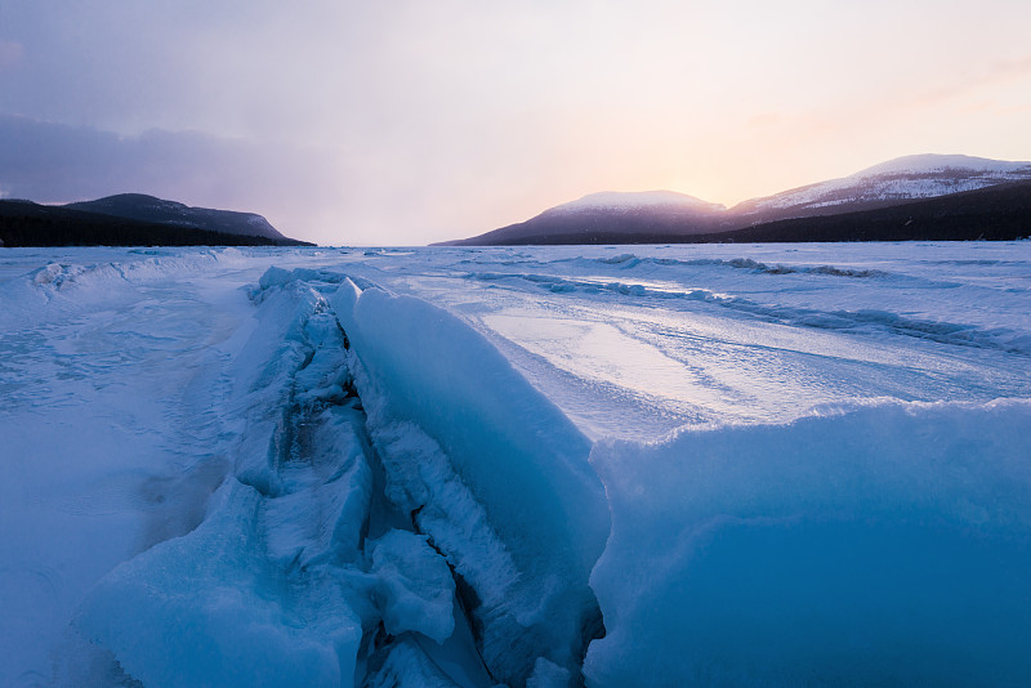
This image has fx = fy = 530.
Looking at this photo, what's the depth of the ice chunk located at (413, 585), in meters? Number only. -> 1.654
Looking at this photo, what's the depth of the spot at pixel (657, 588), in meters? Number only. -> 1.203
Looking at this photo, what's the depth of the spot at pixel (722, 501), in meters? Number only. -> 1.235
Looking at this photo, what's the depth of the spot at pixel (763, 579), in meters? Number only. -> 1.176
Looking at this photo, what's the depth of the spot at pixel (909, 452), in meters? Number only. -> 1.168
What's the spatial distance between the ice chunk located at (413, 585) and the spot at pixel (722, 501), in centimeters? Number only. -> 99.0
